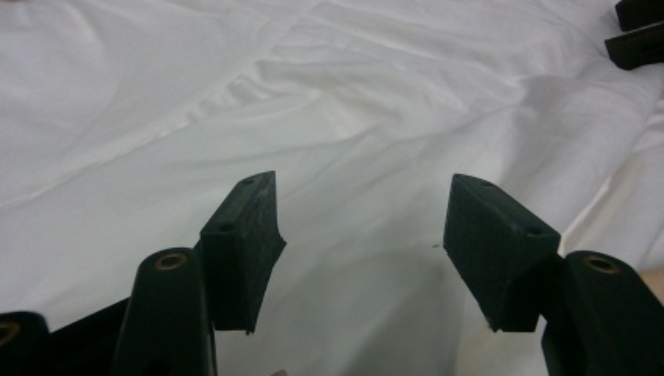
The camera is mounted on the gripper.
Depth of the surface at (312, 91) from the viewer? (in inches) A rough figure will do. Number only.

9

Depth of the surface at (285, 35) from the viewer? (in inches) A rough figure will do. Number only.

10

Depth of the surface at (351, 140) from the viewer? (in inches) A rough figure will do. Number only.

8

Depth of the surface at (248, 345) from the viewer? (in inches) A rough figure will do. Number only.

6

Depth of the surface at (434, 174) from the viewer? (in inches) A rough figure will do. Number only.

7

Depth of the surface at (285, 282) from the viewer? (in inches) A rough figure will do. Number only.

6

